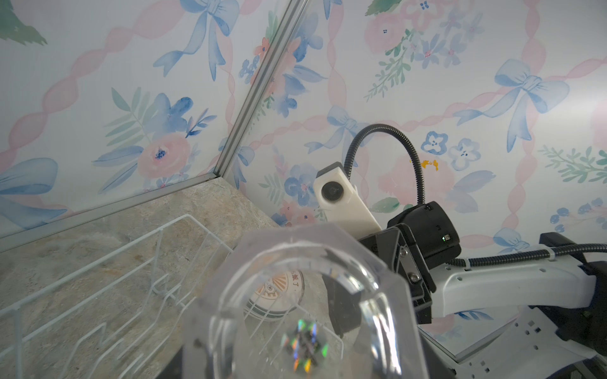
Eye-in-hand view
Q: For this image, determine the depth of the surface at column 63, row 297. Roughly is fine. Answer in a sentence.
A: The range from the camera to the surface at column 63, row 297 is 286 mm.
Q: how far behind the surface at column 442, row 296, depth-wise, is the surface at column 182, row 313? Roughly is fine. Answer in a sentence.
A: The extra depth of the surface at column 182, row 313 over the surface at column 442, row 296 is 77 mm.
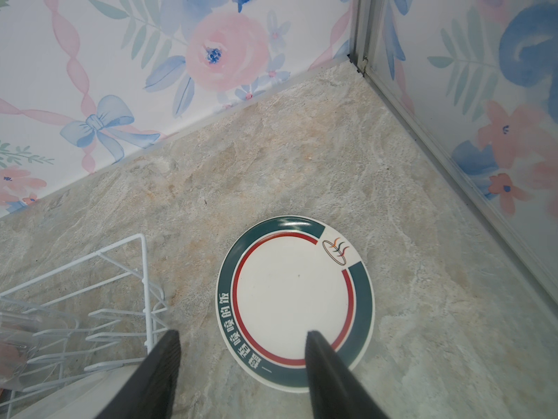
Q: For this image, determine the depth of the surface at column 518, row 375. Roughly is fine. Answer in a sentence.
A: The range from the camera to the surface at column 518, row 375 is 243 mm.
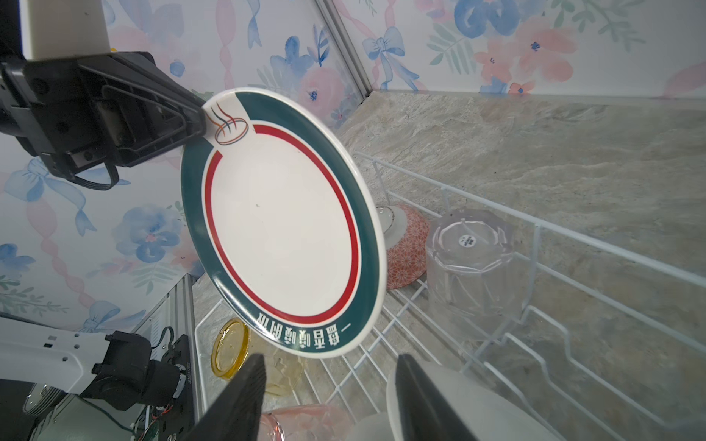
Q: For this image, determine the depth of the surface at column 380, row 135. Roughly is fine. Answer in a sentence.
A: The range from the camera to the surface at column 380, row 135 is 580 mm.
